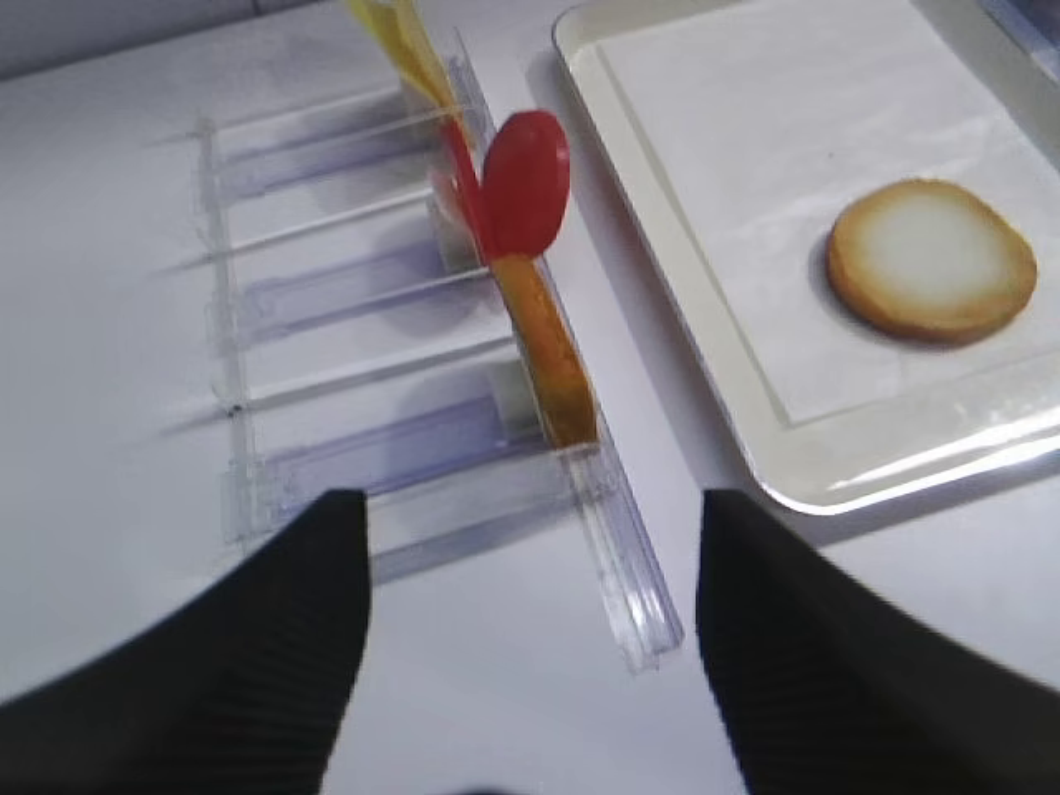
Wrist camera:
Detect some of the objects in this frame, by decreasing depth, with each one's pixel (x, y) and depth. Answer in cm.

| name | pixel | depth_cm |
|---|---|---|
| white paper sheet | [762, 118] | 49.2 |
| yellow strip | [376, 25] | 44.4 |
| round brown bun | [925, 260] | 41.4 |
| red plastic spoon | [525, 178] | 40.6 |
| white tray | [1006, 413] | 38.5 |

